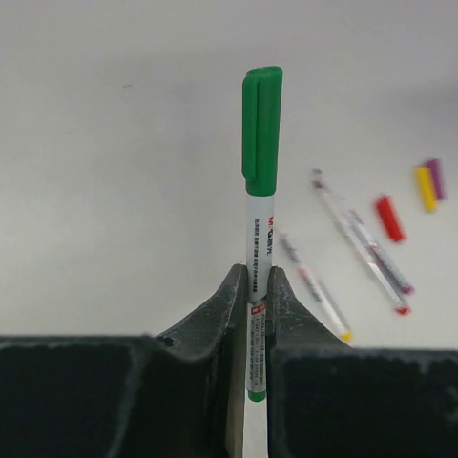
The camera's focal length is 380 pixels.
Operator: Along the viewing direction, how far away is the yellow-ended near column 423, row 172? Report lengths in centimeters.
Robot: 34.8
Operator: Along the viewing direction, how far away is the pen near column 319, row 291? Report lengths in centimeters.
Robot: 28.6
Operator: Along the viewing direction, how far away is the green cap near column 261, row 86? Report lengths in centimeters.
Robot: 11.5
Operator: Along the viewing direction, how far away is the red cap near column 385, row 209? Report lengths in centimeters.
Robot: 32.3
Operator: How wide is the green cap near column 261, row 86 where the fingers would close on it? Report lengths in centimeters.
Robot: 1.2
